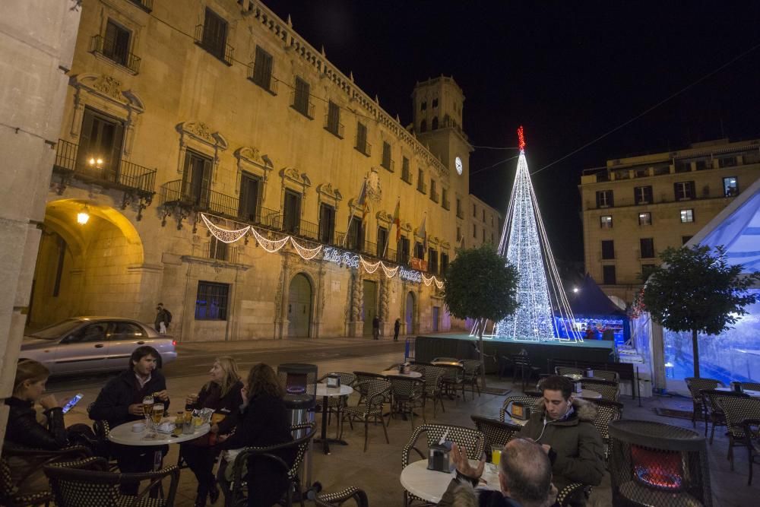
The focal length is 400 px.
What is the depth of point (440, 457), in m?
2.912
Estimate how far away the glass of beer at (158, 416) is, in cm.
355.7
